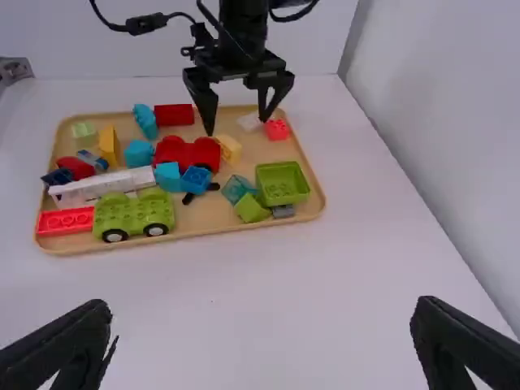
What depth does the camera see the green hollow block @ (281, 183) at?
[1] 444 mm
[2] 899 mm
[1]
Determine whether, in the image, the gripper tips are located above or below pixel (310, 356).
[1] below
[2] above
[2]
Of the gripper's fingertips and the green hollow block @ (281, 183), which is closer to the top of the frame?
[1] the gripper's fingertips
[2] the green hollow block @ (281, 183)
[2]
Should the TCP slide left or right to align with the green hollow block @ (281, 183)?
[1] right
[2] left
[1]
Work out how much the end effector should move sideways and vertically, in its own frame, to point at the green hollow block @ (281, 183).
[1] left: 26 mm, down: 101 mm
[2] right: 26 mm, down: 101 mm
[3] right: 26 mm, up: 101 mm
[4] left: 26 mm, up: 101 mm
[2]
